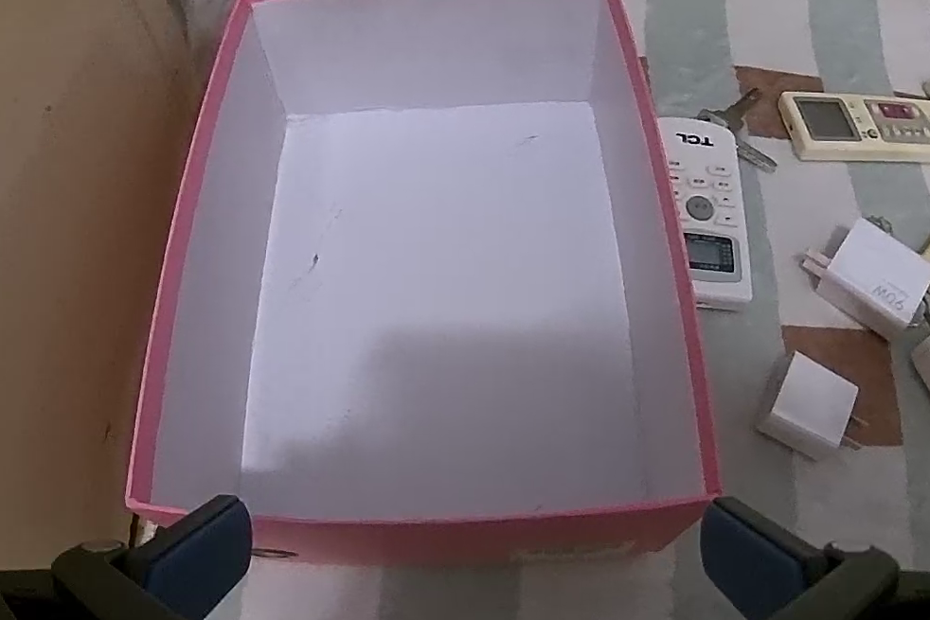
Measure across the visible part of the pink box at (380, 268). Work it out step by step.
Physical size ≈ 21.1 cm
Edges: (160, 283), (683, 249)
Size in pixels = √((683 - 160)² + (283 - 249)²) = 524 px
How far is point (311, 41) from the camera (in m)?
0.365
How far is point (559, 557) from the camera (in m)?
0.304
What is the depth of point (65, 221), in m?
0.271
